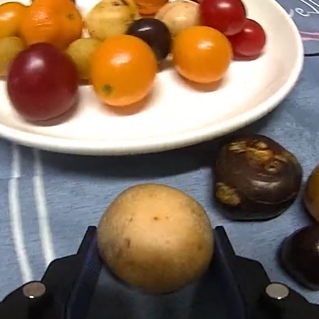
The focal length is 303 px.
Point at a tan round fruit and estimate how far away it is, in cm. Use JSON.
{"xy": [154, 238], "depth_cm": 10.0}
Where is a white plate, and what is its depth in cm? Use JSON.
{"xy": [273, 99], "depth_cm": 14.1}
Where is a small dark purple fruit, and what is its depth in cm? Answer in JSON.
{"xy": [315, 255], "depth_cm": 10.8}
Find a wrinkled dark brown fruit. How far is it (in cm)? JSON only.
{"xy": [256, 176], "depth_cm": 12.7}
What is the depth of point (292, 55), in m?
0.17
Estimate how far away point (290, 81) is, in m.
0.15
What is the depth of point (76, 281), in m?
0.09
